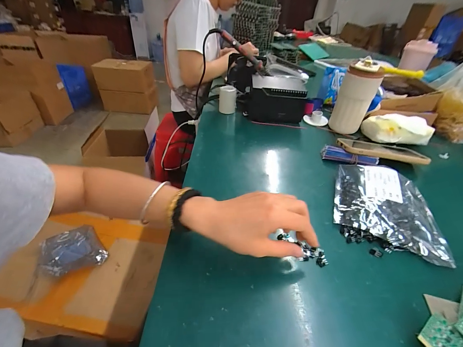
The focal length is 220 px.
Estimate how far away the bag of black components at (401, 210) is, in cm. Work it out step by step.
Edges: (333, 220), (452, 254)
Actual size across the view ≈ 19.5 cm
Size in the image = √((452 − 333)² + (254 − 220)²) = 124 px
Depth = focal length × actual size / size in the image = 220 × 19.5 / 124 = 34.6 cm
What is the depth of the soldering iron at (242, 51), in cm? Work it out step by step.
Edges: (221, 30), (268, 75)
Actual size across the view ≈ 18.6 cm
Size in the image = √((268 − 221)² + (75 − 30)²) = 65 px
Depth = focal length × actual size / size in the image = 220 × 18.6 / 65 = 63.0 cm
